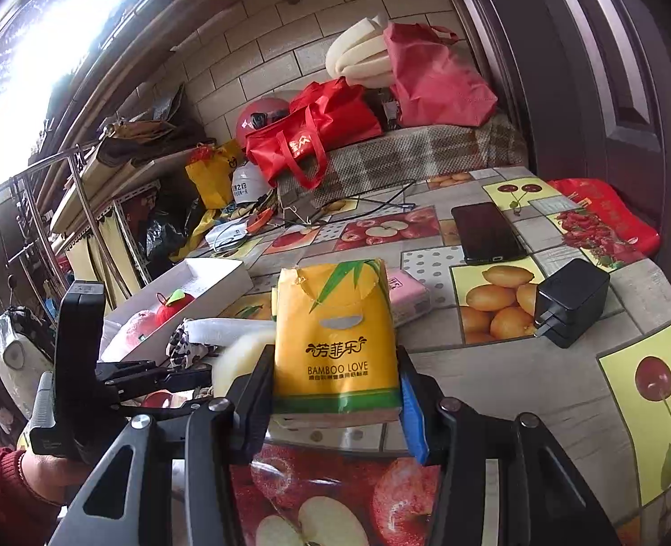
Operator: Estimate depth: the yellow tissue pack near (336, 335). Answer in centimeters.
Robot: It's roughly 10.7 cm from the lens.
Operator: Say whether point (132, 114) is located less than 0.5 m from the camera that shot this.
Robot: no
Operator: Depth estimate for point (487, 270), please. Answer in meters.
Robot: Point (487, 270) sits about 0.254 m away.
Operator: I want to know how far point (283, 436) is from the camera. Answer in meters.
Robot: About 0.163 m from the camera.
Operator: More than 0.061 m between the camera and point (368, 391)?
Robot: yes
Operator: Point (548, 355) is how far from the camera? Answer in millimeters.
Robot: That's 144 mm.
